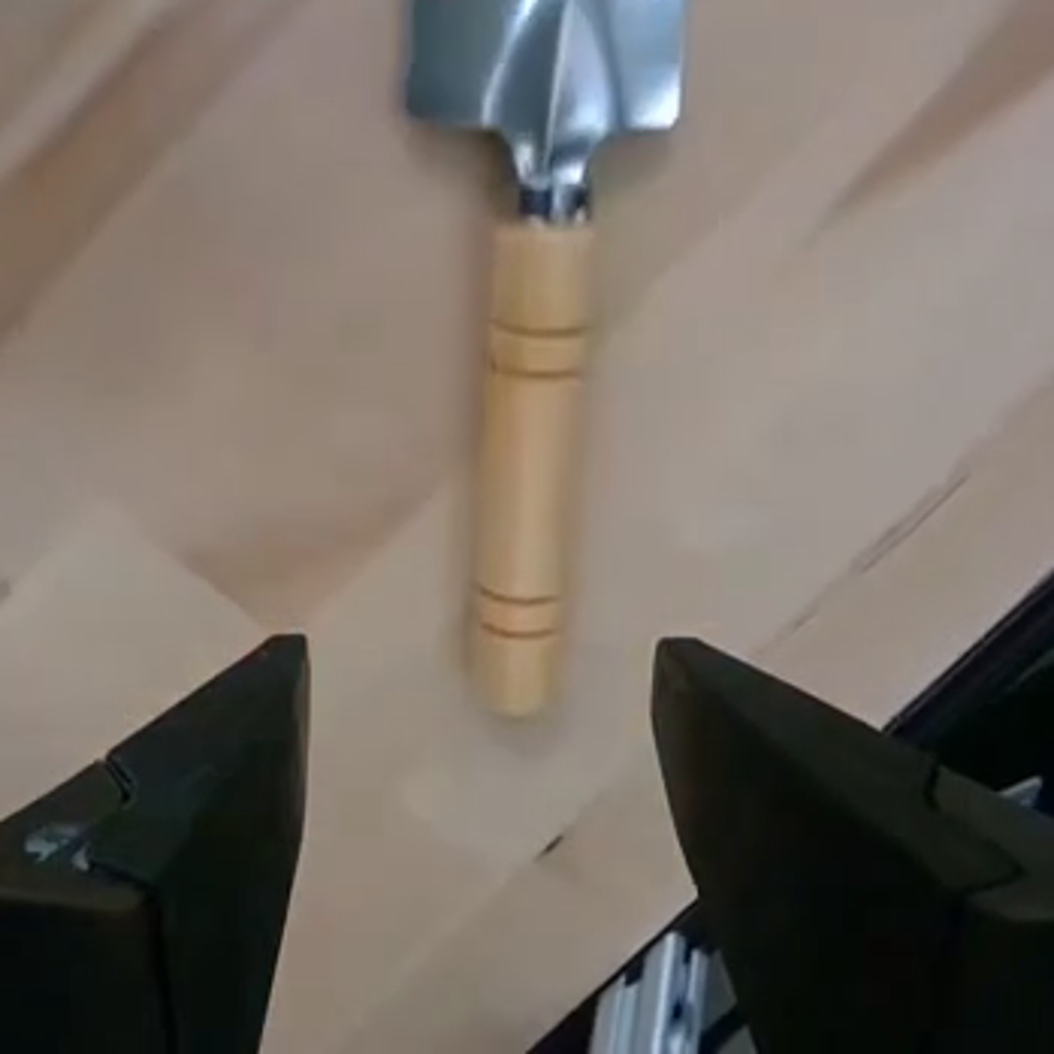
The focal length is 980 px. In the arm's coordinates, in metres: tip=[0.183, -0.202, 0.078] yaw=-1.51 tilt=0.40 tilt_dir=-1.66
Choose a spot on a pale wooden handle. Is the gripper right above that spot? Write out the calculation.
Pale wooden handle: pixel (520, 421)
Where the gripper would land: (286, 473)
Gap right in the picture ≈ 0.040 m
Gap up in the picture ≈ 0.009 m
Picture right, in the arm's axes = (cos(yaw), sin(yaw)) = (cos(-1.51), sin(-1.51)) = (0.061, -0.998)
Picture up, in the arm's axes = (-sin(yaw), cos(yaw)) = (0.998, 0.061)
Move = gap right × picture right + gap up × picture up = 0.040 × (0.061, -0.998) + 0.009 × (0.998, 0.061) = (0.011, -0.039) m
Target = tip + move = (0.183, -0.202) + (0.011, -0.039) = (0.194, -0.241) m
Length of the move = √(0.011² + (-0.039)²) = 0.041 m
Lined up (within 0.02 m)? 0.041 ≥ 0.02, so no
